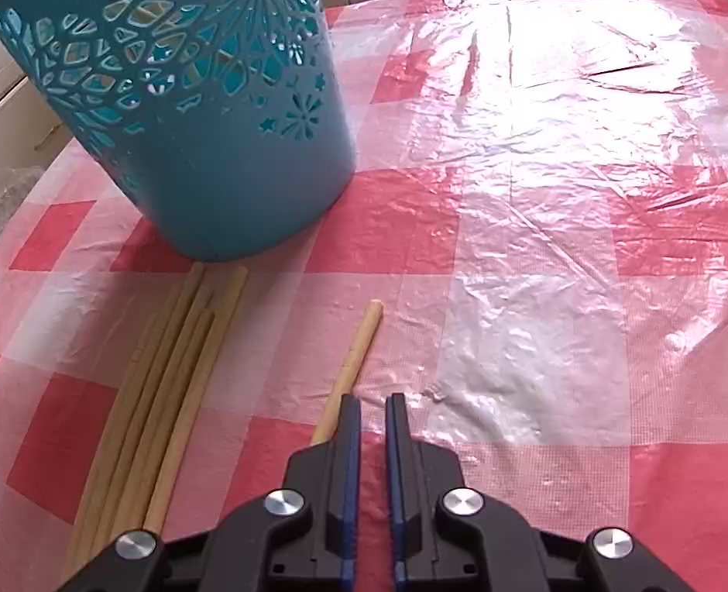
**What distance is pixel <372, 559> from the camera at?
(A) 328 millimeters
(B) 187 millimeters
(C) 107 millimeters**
C

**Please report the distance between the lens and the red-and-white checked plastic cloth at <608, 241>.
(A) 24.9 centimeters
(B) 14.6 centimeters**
B

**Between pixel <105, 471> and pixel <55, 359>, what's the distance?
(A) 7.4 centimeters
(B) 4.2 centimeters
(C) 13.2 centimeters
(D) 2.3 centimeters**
A

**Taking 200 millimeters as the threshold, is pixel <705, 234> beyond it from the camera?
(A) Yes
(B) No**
B

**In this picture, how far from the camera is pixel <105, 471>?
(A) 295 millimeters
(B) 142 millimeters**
B

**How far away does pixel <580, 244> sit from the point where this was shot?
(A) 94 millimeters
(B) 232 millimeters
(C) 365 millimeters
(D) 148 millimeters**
D

